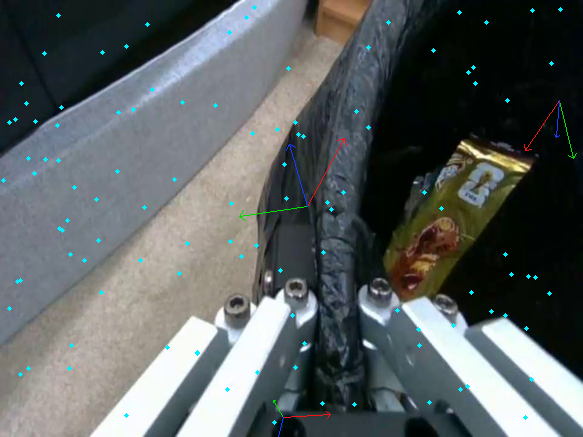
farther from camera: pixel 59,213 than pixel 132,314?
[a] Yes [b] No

b

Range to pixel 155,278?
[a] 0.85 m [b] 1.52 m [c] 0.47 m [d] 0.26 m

c

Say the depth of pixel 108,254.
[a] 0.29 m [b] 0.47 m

b

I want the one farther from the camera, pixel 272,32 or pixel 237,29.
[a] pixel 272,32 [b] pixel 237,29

a

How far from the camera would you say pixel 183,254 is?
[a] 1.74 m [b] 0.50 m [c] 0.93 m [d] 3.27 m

b

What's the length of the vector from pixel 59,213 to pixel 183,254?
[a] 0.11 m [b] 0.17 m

b

